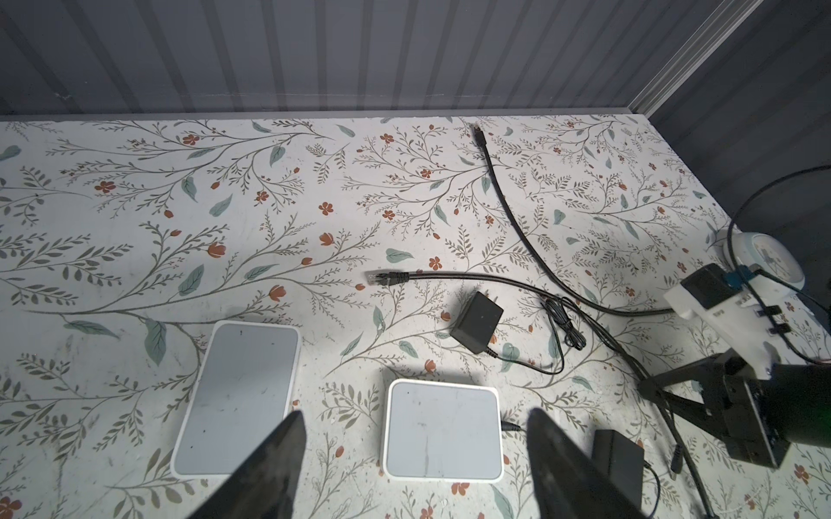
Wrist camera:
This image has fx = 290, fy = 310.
Q: What does the smaller switch at pixel 443,429 measure lengthwise? Measure in mm.
A: 106
Q: Estimate the distance from the camera to the larger switch at pixel 243,396. Measure in mm.
A: 226
Q: What's the distance to the smaller switch at pixel 443,429 from the camera position? Measure in mm.
A: 250
